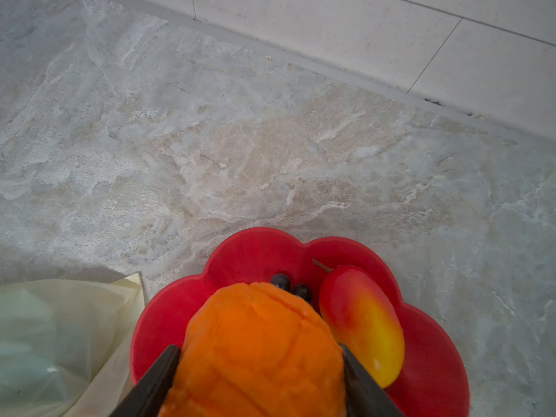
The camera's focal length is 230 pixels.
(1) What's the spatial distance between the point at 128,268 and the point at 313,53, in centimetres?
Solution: The distance is about 33.8 cm.
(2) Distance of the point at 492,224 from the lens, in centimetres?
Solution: The camera is 28.1 cm from the point at 492,224.
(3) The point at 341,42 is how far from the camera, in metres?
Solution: That's 0.311 m.
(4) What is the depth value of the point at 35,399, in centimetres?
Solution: 13.2 cm.
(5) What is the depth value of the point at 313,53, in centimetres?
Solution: Around 33.0 cm.
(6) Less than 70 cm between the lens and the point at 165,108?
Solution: Yes.
